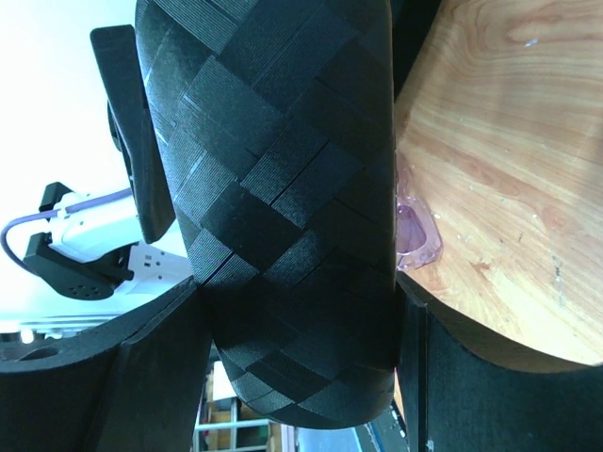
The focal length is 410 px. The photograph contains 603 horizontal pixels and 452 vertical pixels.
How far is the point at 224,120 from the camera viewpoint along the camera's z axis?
9.3 cm

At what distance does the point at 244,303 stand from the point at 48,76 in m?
0.843

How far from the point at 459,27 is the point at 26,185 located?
859 millimetres

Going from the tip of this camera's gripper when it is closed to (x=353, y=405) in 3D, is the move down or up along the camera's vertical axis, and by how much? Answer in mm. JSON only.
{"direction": "down", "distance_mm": 37}

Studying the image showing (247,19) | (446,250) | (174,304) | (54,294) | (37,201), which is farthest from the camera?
(54,294)

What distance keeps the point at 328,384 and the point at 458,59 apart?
292mm

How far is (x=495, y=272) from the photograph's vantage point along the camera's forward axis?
0.880 feet

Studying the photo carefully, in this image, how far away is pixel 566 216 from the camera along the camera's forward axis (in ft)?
0.689

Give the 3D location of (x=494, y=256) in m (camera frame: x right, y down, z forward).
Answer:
(0.132, 0.021, 0.270)

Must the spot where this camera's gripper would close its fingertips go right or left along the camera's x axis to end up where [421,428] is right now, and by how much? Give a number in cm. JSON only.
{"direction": "right", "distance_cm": 2.8}

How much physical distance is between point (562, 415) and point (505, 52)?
277mm

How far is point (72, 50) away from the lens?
2.466ft

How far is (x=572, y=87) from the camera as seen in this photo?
207 millimetres

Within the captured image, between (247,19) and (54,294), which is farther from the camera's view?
(54,294)

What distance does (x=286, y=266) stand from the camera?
10.6cm

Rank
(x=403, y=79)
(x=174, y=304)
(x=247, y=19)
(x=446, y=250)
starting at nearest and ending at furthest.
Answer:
(x=247, y=19) → (x=174, y=304) → (x=446, y=250) → (x=403, y=79)

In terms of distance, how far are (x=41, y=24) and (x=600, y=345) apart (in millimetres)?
907

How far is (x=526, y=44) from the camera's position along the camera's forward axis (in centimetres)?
24.2

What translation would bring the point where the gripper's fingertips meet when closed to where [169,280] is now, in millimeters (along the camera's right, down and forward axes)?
(-174, 52, 390)

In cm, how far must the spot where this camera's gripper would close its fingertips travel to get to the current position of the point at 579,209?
15.5

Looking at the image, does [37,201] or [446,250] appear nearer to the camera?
[446,250]

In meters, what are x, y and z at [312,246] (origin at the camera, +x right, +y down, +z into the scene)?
(0.003, 0.005, 0.102)

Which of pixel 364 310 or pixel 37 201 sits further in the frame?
pixel 37 201

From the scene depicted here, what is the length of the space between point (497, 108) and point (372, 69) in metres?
0.220

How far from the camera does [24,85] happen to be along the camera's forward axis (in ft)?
2.489

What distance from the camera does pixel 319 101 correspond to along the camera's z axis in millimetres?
88

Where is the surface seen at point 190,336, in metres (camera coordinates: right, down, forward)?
(-0.030, 0.030, 0.111)
